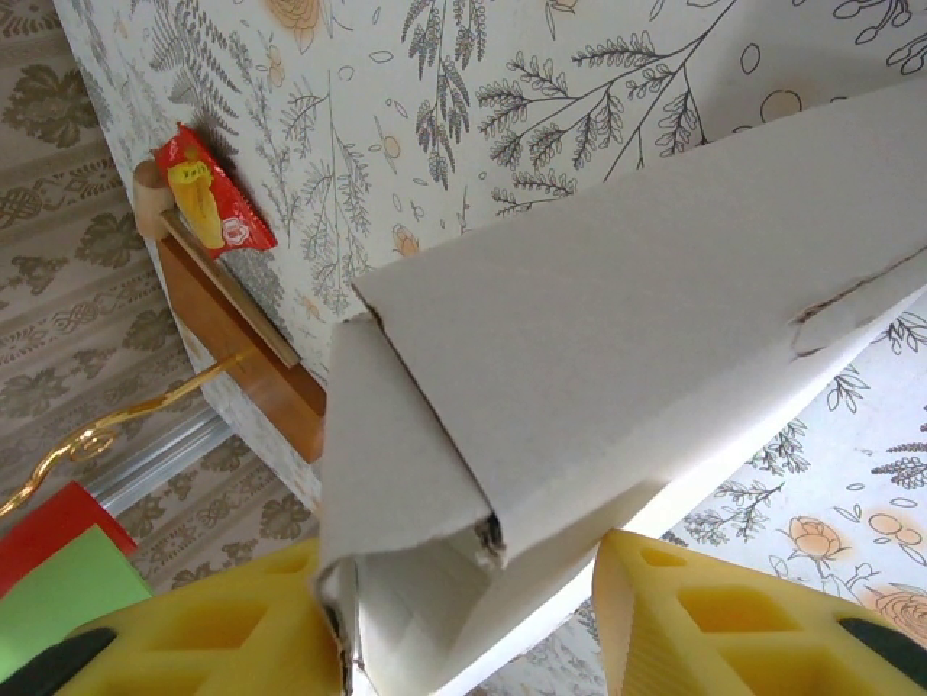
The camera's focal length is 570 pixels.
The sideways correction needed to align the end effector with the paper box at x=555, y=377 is one centimetre right.
